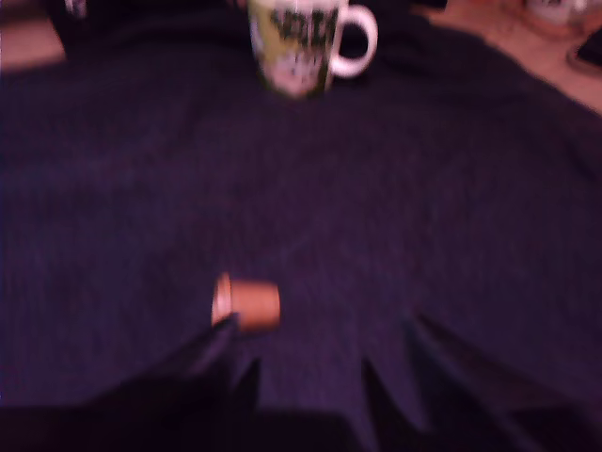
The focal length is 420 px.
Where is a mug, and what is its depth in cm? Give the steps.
Location: (295, 33)
Opposite edges: (253, 49), (375, 49)
Size in the image = 375 − 253 = 122 px
Actual size ≈ 9.9 cm
Distance = focal length × actual size / size in the image = 420 × 9.9 / 122 = 34.1 cm
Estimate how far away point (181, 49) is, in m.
0.384
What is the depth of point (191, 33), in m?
0.385
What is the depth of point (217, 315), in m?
0.214
